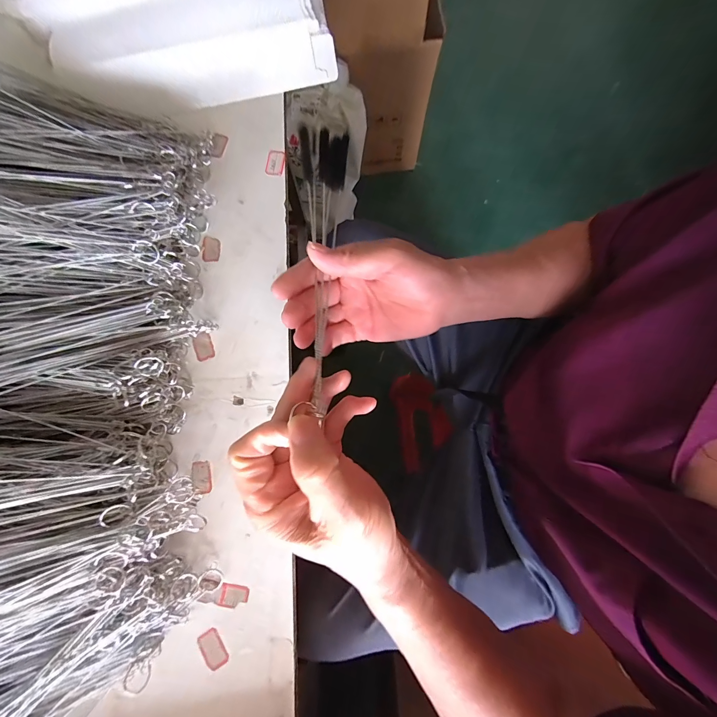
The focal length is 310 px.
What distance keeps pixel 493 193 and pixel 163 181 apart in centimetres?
117.7

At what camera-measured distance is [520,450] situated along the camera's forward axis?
1.014 feet

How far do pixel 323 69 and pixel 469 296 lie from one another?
0.424 meters

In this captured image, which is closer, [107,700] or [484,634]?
[484,634]

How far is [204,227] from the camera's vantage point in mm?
422

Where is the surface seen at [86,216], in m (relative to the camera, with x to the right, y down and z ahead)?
(-0.287, -0.150, 0.332)

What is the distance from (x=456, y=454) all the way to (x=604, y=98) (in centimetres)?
155.3

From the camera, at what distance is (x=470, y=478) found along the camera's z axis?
0.413 metres

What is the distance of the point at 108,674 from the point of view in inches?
12.61

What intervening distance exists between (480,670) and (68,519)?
1.206ft

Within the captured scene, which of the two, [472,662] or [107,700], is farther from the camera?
[107,700]

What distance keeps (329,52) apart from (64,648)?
2.442 ft

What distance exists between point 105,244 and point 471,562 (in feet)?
1.784

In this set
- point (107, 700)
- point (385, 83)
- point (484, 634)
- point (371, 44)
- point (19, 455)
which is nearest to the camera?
point (484, 634)

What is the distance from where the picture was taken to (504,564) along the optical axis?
14.59 inches

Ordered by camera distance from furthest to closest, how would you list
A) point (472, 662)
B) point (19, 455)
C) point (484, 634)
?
point (19, 455)
point (484, 634)
point (472, 662)

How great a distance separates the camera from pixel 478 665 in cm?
22.5

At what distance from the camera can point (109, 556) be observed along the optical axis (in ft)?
0.950

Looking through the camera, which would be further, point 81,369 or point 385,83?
point 385,83

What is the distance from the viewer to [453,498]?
404mm

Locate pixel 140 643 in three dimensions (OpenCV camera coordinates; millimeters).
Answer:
(-222, 291, 320)

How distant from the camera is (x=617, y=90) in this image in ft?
3.832

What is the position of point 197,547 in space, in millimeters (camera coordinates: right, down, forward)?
(-181, 213, 353)
